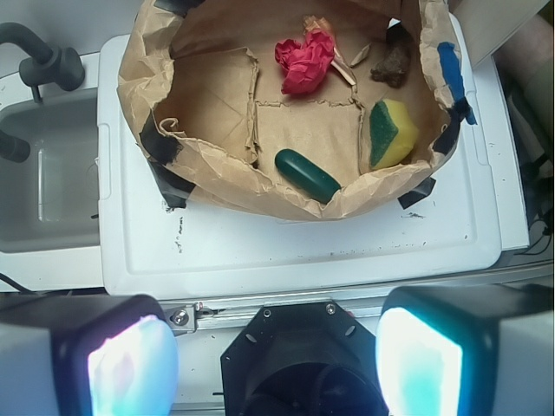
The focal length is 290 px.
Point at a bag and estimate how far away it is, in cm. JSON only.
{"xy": [209, 114], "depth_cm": 30.3}
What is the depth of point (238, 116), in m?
0.30
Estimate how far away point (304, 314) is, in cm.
27.4
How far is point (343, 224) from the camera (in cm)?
29.4
